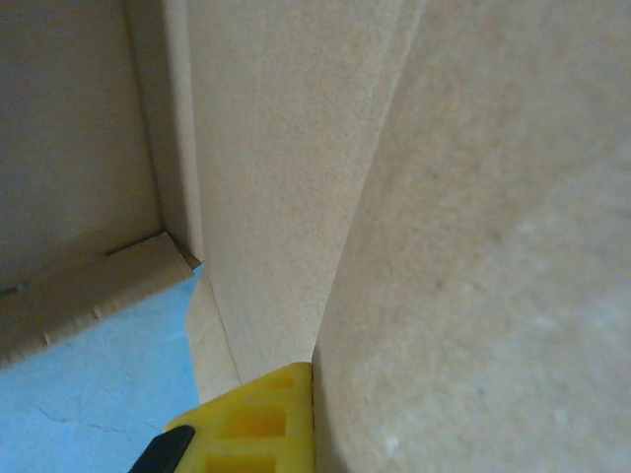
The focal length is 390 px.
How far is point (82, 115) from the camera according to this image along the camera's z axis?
225 millimetres

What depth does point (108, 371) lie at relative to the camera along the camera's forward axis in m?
0.302

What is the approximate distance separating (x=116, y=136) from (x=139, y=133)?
0.014 m

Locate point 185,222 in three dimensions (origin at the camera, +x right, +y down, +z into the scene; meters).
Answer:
(-0.091, -0.011, 0.282)

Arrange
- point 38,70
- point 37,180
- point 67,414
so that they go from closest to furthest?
point 38,70, point 37,180, point 67,414

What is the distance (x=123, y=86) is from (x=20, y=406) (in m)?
0.230

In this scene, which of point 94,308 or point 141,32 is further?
point 94,308

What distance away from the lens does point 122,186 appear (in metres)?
0.268

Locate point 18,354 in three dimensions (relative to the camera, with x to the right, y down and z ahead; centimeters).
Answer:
(-19.2, 7.6, 25.1)

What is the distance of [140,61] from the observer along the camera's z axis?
8.77 inches

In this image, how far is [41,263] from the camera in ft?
0.860

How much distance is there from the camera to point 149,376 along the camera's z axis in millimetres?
319

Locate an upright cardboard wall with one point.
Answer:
(473, 256)

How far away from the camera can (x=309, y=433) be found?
62 mm

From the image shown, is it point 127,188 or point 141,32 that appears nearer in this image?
point 141,32

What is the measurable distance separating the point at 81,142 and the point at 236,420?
226 mm

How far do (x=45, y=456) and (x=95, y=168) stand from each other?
209 mm

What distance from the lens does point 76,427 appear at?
0.286m
